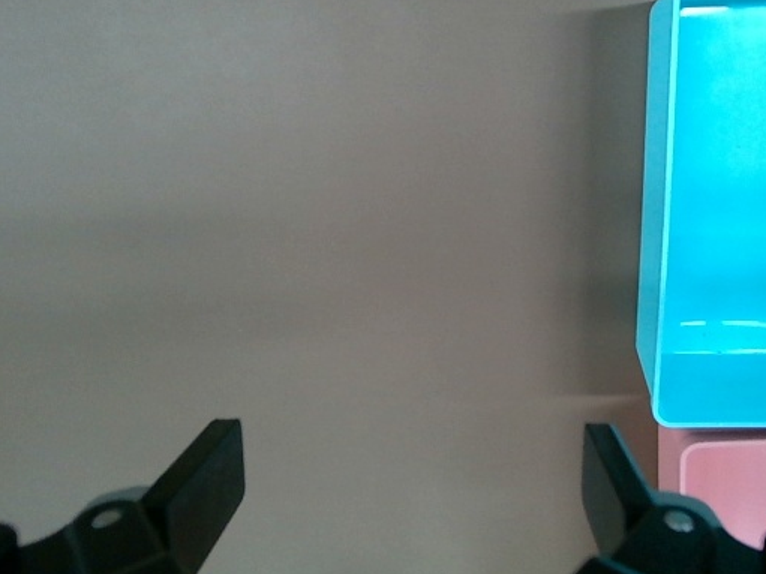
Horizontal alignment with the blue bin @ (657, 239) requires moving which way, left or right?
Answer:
Right!
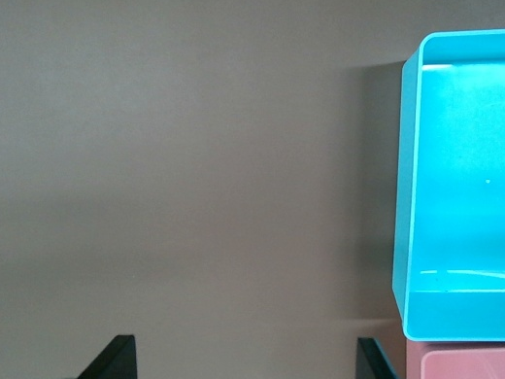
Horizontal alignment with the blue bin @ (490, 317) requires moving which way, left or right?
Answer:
Right!
